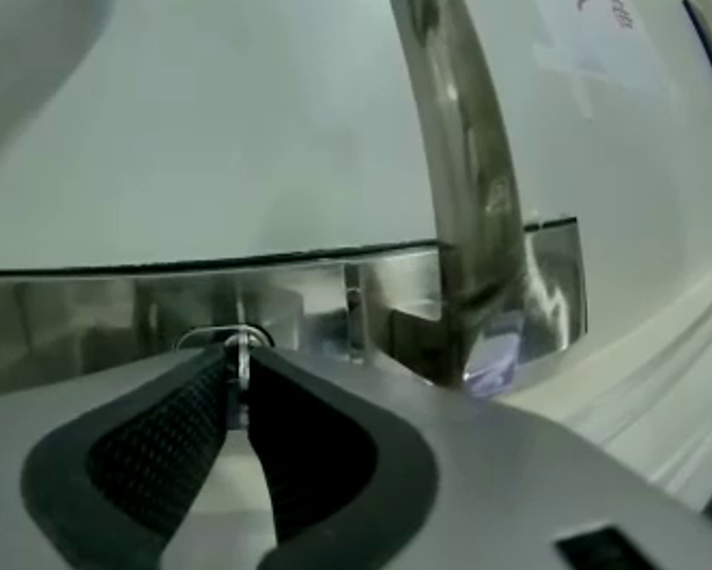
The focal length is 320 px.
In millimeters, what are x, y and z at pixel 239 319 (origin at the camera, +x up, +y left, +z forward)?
(-15, 43, 122)

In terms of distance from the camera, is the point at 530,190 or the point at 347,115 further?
the point at 530,190

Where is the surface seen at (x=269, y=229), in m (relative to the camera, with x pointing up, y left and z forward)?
(0.023, 0.036, 0.134)

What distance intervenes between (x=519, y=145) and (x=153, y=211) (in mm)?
201

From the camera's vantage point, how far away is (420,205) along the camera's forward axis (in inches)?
6.32

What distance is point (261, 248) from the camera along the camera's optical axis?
13.3cm

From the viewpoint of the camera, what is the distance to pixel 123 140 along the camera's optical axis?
0.10 m

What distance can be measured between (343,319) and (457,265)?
5.5 centimetres

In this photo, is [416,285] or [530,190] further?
[530,190]

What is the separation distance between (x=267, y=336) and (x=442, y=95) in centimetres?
10.2

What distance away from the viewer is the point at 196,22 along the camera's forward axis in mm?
110

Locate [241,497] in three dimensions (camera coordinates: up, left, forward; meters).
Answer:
(-0.083, 0.036, 0.115)

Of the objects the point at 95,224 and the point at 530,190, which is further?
the point at 530,190

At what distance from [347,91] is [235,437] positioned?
0.541 feet

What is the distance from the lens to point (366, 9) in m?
0.14

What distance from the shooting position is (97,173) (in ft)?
0.34

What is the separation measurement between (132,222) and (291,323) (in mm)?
79

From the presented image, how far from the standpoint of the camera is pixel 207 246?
0.12 m

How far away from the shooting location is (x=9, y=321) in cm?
8.9

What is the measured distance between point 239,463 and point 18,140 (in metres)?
0.18

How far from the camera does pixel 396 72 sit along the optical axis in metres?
0.15
